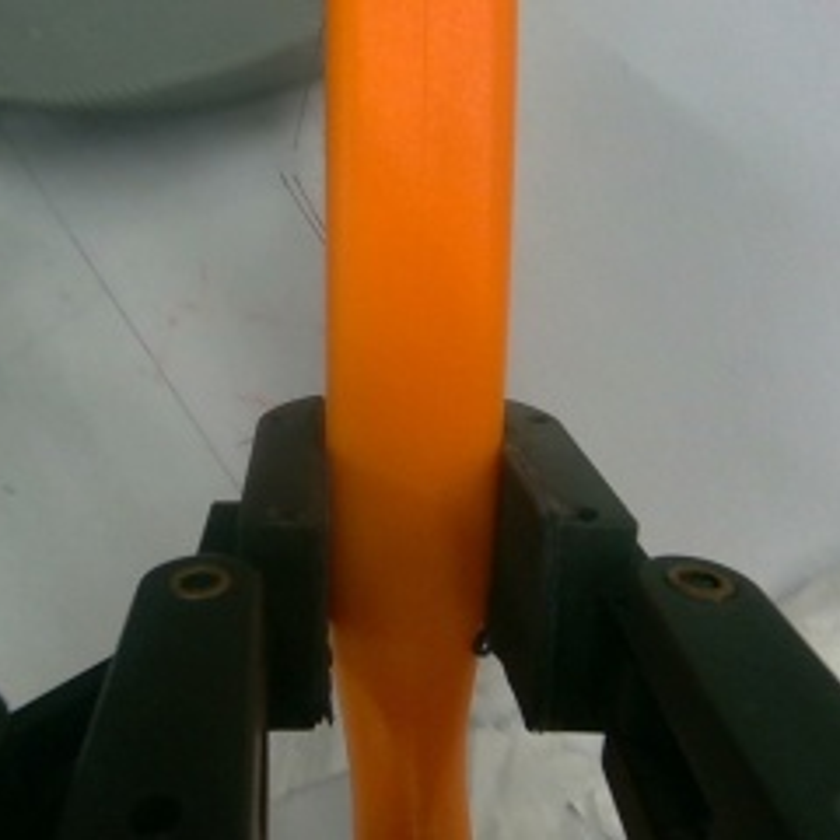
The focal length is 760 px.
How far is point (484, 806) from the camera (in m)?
0.156
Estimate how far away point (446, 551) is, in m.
0.092
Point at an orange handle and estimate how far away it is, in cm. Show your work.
Location: (421, 54)
Edge pixels: (330, 420), (502, 420)
Size in pixels = 502 - 330 = 172 px
True size ~ 2.0 cm
Distance = focal length * true size / size in pixels = 760 * 2.0 / 172 = 8.8 cm
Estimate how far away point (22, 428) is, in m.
0.204
